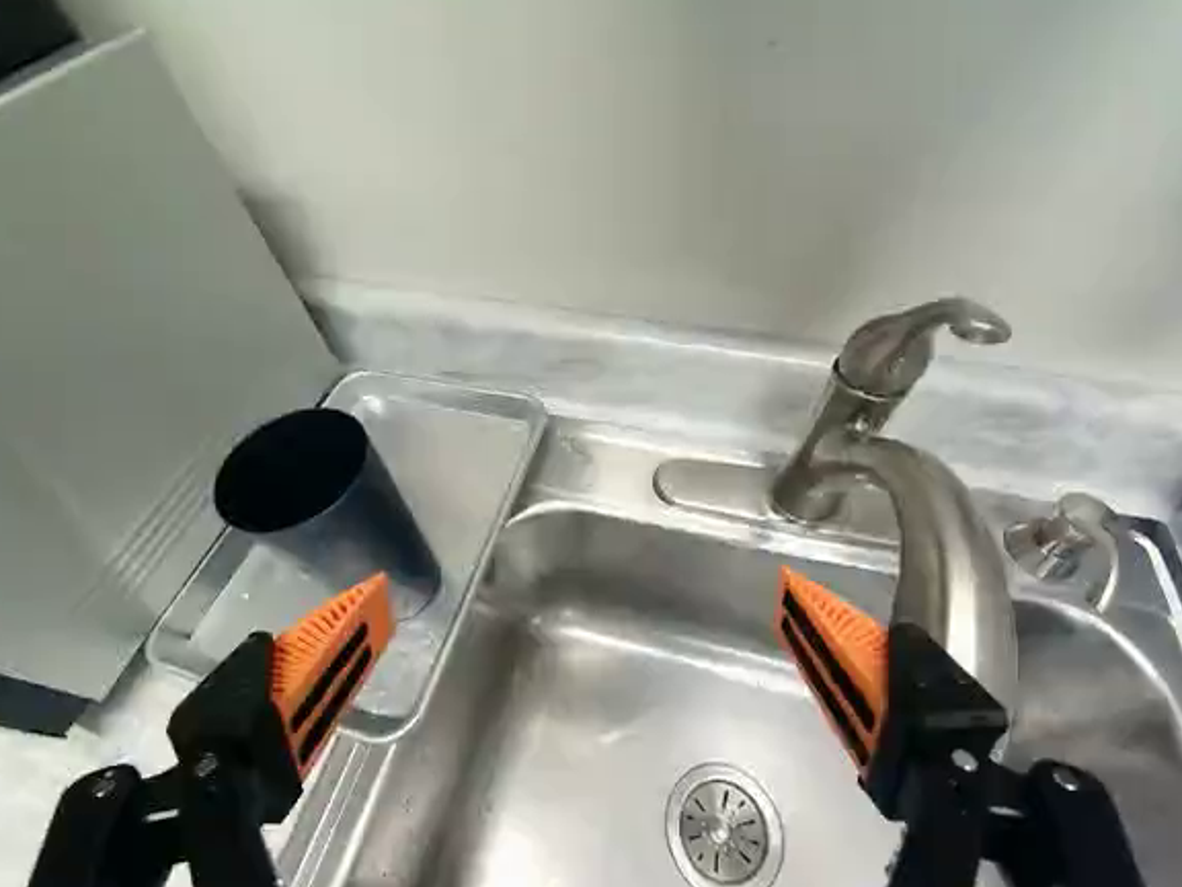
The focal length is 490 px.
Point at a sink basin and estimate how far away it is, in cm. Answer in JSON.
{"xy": [622, 721], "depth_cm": 53.4}
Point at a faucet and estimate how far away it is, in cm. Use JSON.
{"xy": [951, 571], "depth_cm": 19.3}
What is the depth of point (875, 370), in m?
0.297
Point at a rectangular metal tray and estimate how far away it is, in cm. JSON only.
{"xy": [458, 444], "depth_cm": 49.8}
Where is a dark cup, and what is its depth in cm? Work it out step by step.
Pixel: (306, 485)
Edges: (242, 442), (431, 554)
Apparent size = sqrt((431 - 242)**2 + (554 - 442)**2) = 220 px
Physical size ~ 14.4 cm
Distance from the camera = focal length * physical size / apparent size = 490 * 14.4 / 220 = 32.1 cm
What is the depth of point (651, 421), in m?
0.505
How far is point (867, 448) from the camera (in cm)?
28.2
